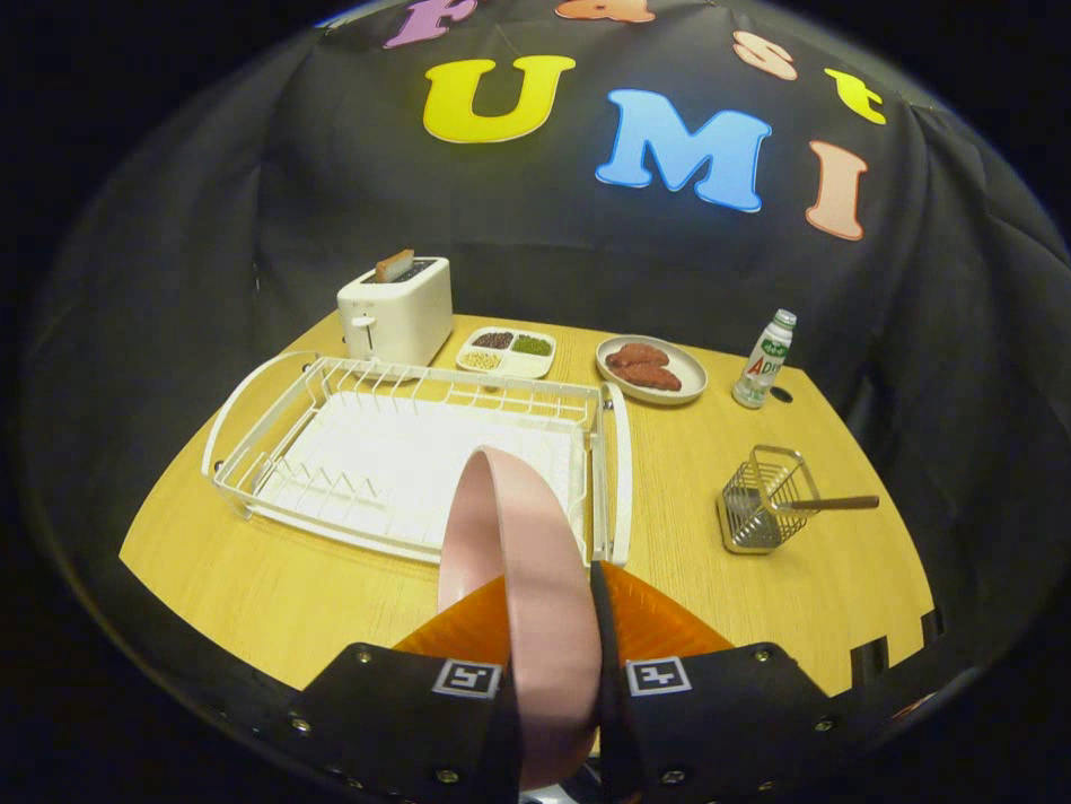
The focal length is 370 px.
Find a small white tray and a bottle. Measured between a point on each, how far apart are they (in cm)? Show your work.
Small white tray: at (520, 365), depth ~ 59.6 cm
Bottle: at (771, 348), depth ~ 53.5 cm
Difference in the image plane ~ 41.4 cm
Depth difference = 59.6 - 53.5 = 6.1 cm
Distance = sqrt(difference in the image plane**2 + depth difference**2) = sqrt(41.4**2 + 6.1**2) = 41.8 cm
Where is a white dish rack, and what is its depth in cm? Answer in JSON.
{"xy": [345, 464], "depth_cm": 37.5}
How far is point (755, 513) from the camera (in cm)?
34.2
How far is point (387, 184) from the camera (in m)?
0.566
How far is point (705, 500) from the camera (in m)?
0.411
